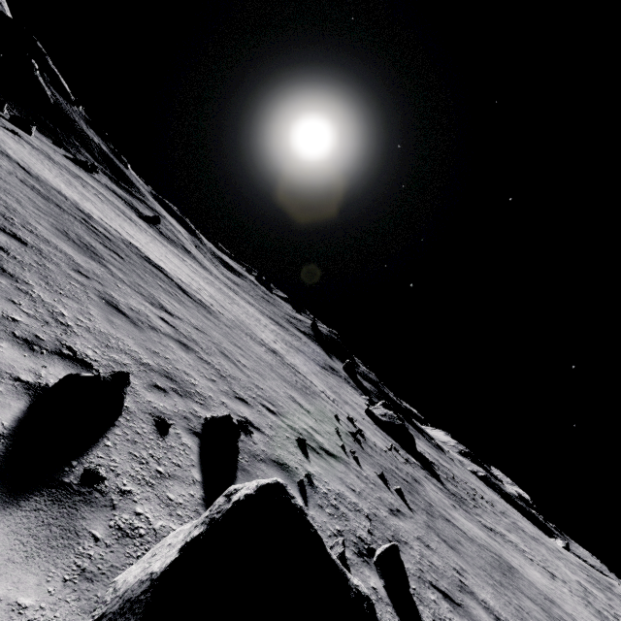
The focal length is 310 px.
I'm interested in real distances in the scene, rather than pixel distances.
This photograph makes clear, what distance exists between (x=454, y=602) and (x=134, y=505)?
6990 mm

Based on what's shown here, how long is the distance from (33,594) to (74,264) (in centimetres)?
748

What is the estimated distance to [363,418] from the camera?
26.6 m

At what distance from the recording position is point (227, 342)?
1255cm

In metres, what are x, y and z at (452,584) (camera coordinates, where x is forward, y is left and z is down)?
(7.04, -3.22, 6.22)

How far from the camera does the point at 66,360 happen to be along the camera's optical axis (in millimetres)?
4004

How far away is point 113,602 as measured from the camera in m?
1.96

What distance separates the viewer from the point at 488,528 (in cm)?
2147

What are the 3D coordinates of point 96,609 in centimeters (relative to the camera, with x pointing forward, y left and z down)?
(196, 135, 189)

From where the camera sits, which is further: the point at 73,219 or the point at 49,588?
the point at 73,219

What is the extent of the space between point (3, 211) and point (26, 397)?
6640 mm

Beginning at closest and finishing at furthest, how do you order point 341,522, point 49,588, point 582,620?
1. point 49,588
2. point 341,522
3. point 582,620

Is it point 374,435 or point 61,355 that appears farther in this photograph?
point 374,435

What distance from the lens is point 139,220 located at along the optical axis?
36969 mm

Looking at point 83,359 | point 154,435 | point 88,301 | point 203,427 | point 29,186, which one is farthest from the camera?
point 29,186

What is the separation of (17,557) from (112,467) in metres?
1.14

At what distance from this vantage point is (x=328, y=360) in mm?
62312

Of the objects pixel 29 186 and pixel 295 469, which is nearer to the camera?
pixel 295 469

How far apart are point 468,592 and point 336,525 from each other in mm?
4713

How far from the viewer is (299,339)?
60969 mm

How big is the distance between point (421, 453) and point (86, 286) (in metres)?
37.2

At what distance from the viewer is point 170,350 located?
23.2 feet

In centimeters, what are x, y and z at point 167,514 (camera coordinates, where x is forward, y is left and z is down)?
(305, 141, 201)
